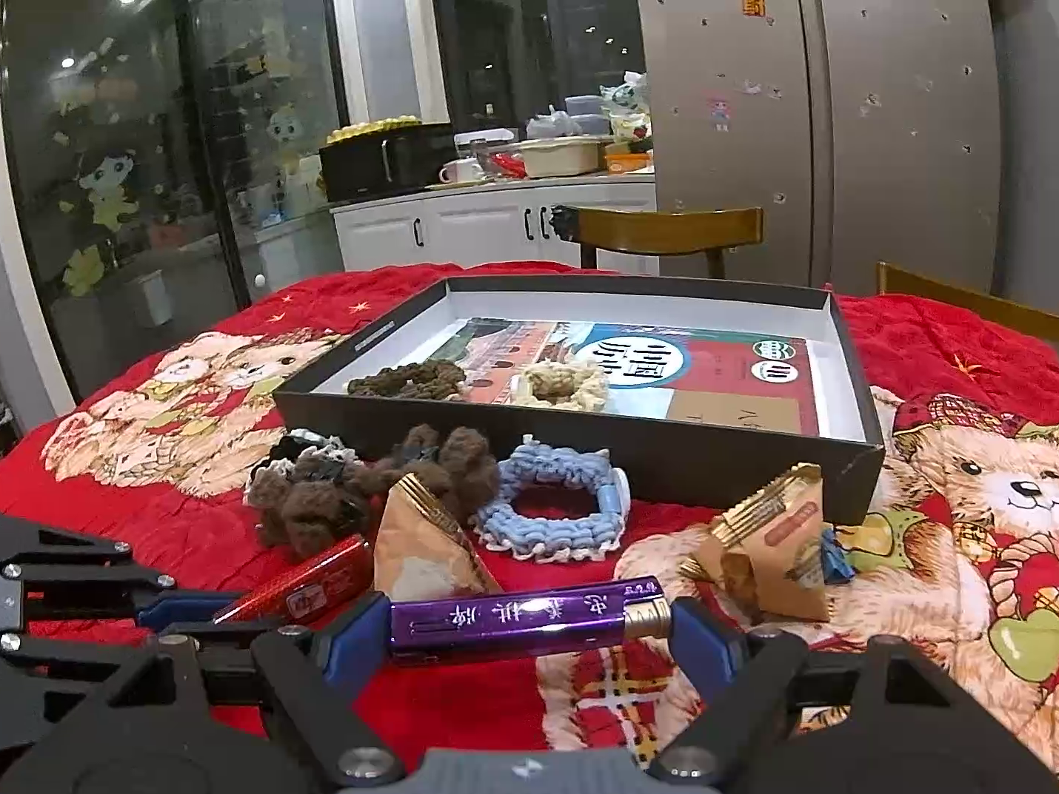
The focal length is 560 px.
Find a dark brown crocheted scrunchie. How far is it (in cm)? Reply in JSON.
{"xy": [443, 372], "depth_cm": 33.7}
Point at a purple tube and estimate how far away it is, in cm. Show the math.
Location: (586, 616)
Opposite edges: (525, 592), (531, 655)
Span in pixels = √((531 − 525)² + (655 − 592)²) = 63 px
Actual span ≈ 1.7 cm
Distance = focal length × actual span ÷ span in pixels = 560 × 1.7 ÷ 63 = 15.1 cm
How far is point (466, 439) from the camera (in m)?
0.232
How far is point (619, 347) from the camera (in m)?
0.374
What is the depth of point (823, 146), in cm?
100.9
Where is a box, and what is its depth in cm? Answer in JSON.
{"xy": [693, 459], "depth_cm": 22.2}
